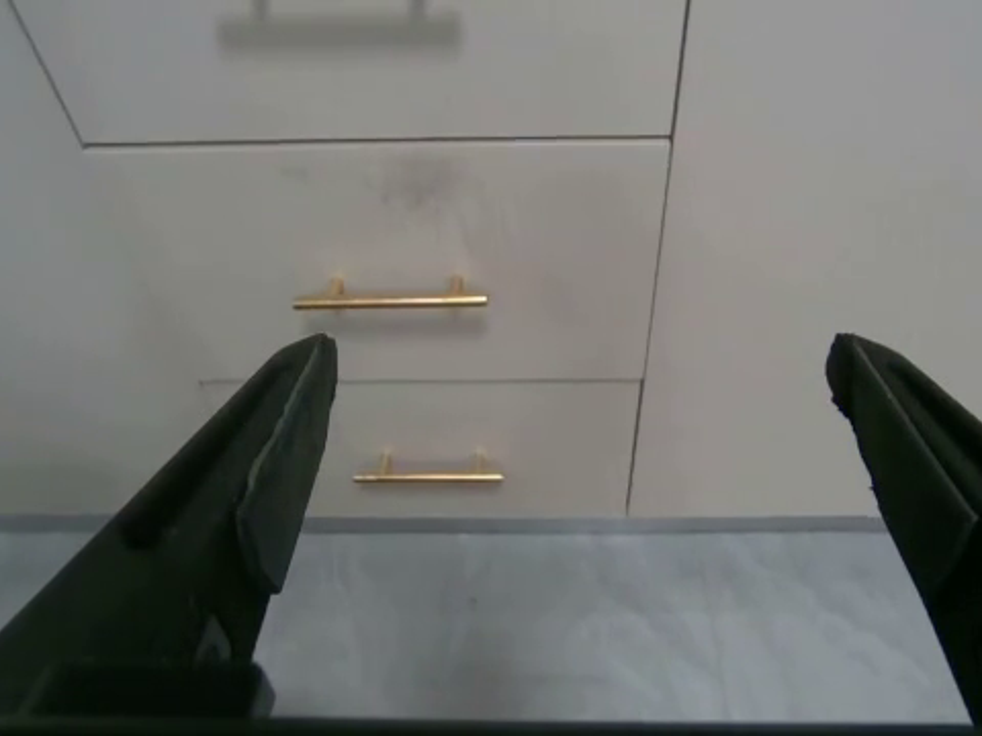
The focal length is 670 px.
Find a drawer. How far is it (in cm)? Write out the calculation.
Pixel: (174, 70)
Edge pixels: (48, 71), (676, 71)
Size in pixels = 676 − 48 = 628 px
Actual size ≈ 39.1 cm
Distance = focal length × actual size / size in pixels = 670 × 39.1 / 628 = 41.7 cm
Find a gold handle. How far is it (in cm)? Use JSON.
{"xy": [455, 297], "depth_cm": 52.2}
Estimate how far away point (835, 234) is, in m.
0.50
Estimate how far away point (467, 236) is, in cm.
49.9
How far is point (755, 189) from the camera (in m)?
0.47
